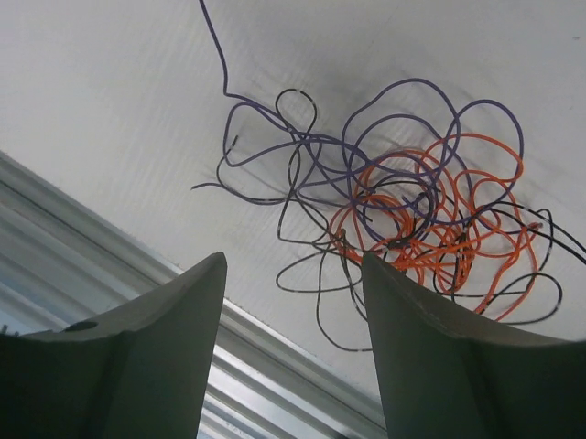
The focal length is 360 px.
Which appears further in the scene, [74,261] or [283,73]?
[74,261]

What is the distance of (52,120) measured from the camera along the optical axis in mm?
238

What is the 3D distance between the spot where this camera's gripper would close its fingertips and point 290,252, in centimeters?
10.2

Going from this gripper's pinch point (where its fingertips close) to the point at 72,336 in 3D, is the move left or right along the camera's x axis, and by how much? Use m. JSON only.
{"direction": "left", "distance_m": 0.039}

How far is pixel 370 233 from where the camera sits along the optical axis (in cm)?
24.2

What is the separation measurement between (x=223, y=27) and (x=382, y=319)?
190 millimetres

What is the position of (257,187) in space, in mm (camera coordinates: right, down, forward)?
(-26, -22, 239)

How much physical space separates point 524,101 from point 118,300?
311 millimetres

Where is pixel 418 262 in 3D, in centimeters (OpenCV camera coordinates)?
(8.2, 2.8, 24.0)

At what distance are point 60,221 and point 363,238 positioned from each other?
222 millimetres

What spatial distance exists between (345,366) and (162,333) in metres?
0.225

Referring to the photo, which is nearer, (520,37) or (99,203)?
(520,37)

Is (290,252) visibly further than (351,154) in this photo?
Yes

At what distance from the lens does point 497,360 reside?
50 mm

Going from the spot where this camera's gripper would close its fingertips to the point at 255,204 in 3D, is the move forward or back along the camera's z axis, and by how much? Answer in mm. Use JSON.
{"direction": "forward", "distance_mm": 94}

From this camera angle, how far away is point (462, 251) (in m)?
0.234

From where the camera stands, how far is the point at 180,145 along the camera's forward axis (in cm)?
23.5

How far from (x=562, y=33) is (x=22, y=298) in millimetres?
415

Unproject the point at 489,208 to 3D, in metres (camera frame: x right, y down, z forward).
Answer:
(0.124, -0.007, 0.230)

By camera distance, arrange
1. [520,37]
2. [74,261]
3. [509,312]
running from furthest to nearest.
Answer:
1. [74,261]
2. [509,312]
3. [520,37]

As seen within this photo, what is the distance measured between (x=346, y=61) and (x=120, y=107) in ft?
0.483

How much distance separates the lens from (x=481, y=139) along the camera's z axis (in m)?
0.219

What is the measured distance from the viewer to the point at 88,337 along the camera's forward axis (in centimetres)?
6.5

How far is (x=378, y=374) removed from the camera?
12.1 centimetres

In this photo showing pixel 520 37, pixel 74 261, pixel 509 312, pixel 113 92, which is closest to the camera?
pixel 520 37

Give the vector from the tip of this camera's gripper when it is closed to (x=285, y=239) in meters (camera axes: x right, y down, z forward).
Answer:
(-0.006, -0.005, 0.099)

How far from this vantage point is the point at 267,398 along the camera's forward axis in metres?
0.293
